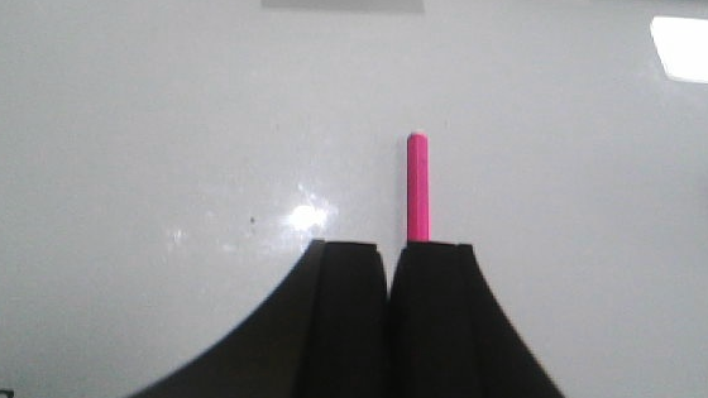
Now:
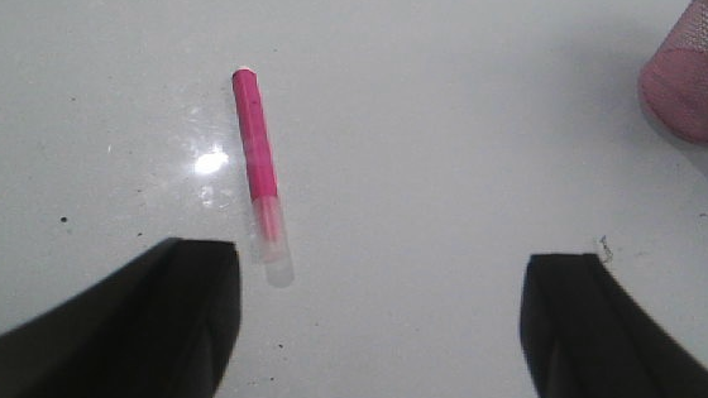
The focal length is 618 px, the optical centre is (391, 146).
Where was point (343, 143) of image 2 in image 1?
[491, 214]
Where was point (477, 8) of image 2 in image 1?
[630, 126]
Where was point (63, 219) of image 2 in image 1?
[252, 219]
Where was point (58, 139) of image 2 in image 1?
[261, 156]
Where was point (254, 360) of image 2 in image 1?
hidden
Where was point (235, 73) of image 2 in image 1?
[411, 135]
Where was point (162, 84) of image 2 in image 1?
[348, 131]
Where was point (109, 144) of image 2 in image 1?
[299, 169]
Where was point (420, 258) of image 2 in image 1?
[547, 332]
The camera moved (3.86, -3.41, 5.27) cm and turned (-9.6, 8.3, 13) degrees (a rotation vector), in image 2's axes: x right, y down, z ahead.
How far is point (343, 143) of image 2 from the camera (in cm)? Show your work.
Same point in image 1: (491, 214)
Lens distortion: small
Without the rotation = (491, 214) rotated by (9.6, -8.3, -13) degrees = (402, 97)
Disparity in x = 402 - 343 = 59 px
Pixels from centre = 402 - 391 = 11 px
Depth = (focal length * move right - pixels from centre * move ahead) / disparity = (618 * 3.86 - 11 * 5.27) / 59 = (2385.48 - 57.97) / 59 = 2327.51 / 59 = 39.4 cm
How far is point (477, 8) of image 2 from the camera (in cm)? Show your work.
Same point in image 1: (630, 126)
Lens distortion: small
Without the rotation = (630, 126) rotated by (9.6, -8.3, -13) degrees = (515, -18)
Disparity in x = 515 - 477 = 38 px
Pixels from centre = 515 - 391 = 124 px
Depth = (focal length * move right - pixels from centre * move ahead) / disparity = (618 * 3.86 - 124 * 5.27) / 38 = (2385.48 - 653.48) / 38 = 1732 / 38 = 45.6 cm
